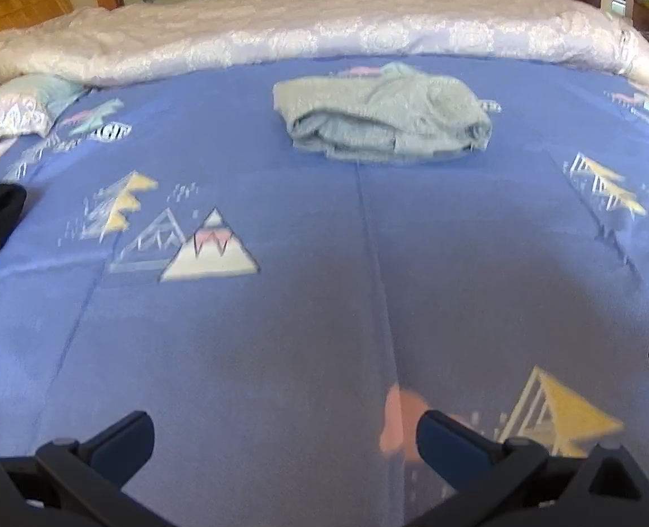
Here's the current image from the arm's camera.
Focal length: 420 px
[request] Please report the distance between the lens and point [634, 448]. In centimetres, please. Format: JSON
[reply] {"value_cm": 19.3}
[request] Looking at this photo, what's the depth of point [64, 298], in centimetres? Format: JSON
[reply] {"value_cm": 33.3}
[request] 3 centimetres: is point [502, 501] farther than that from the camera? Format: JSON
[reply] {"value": true}
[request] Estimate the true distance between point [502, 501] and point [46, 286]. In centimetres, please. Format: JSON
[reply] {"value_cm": 42.2}
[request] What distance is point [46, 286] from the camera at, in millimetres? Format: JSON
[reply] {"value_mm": 349}
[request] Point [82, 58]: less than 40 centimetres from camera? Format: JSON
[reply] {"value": false}
